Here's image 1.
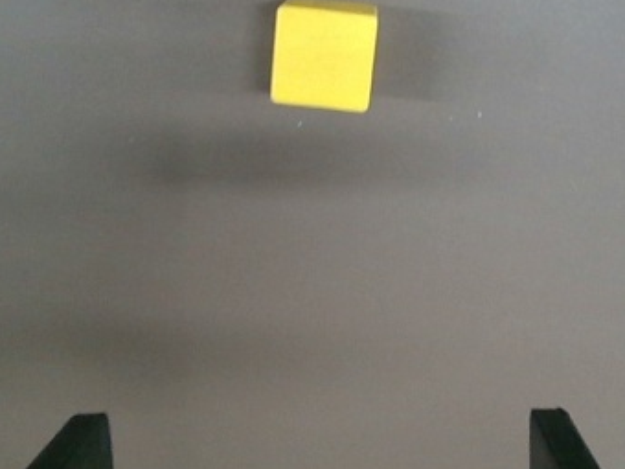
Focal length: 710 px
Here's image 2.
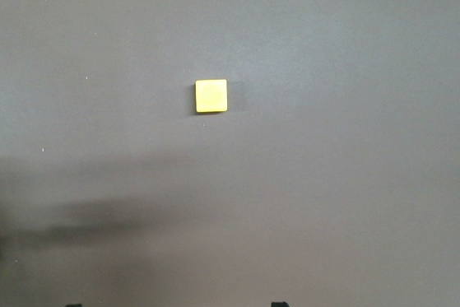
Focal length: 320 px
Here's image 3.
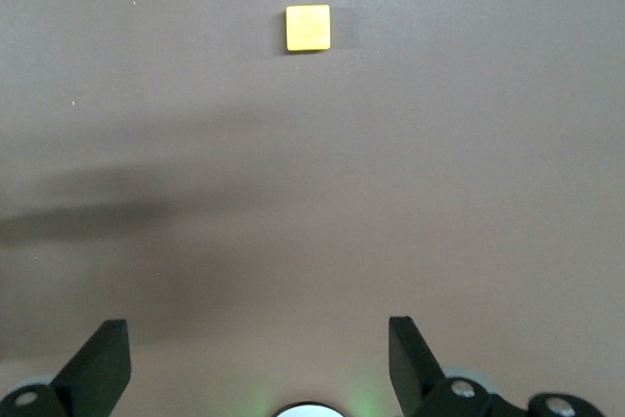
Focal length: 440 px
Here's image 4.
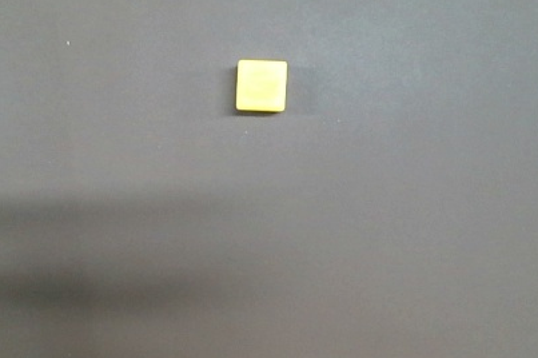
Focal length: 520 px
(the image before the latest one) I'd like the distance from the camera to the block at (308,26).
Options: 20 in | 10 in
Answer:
20 in
